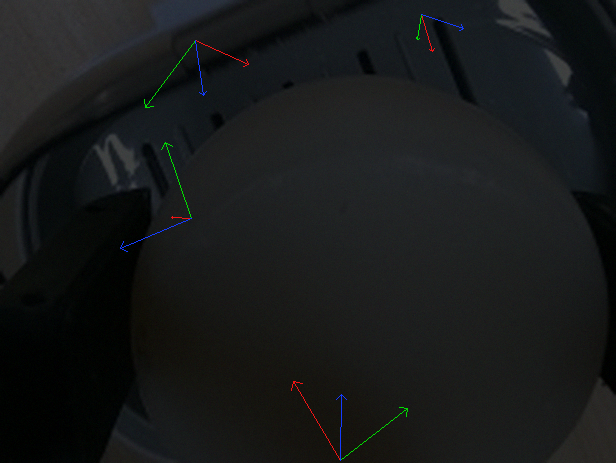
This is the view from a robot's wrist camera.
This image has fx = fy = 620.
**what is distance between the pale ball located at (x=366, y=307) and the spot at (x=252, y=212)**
0.7 in

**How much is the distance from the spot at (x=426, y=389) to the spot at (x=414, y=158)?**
1.2 in

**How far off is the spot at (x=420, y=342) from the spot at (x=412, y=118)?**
1.1 in

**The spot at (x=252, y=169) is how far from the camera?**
2.9 in

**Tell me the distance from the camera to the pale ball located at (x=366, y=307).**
3.0 in

